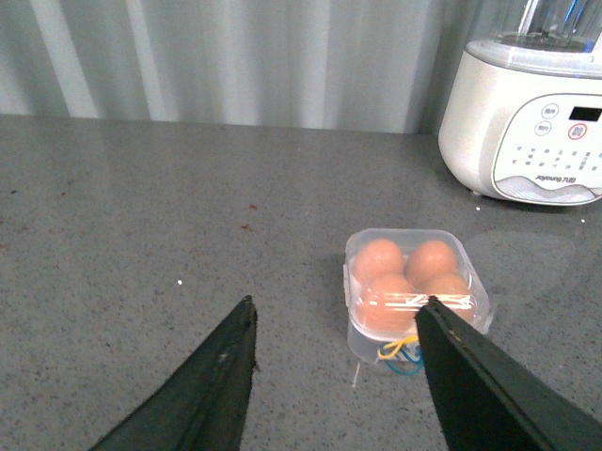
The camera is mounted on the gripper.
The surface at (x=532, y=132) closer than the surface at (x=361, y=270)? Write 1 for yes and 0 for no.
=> 0
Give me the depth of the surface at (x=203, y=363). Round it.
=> Close to 0.07 m.
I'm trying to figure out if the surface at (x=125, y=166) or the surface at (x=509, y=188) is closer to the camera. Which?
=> The surface at (x=509, y=188) is closer to the camera.
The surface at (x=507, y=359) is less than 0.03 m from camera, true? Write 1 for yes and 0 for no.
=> 0
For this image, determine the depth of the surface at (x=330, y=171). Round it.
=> 0.56 m, roughly.
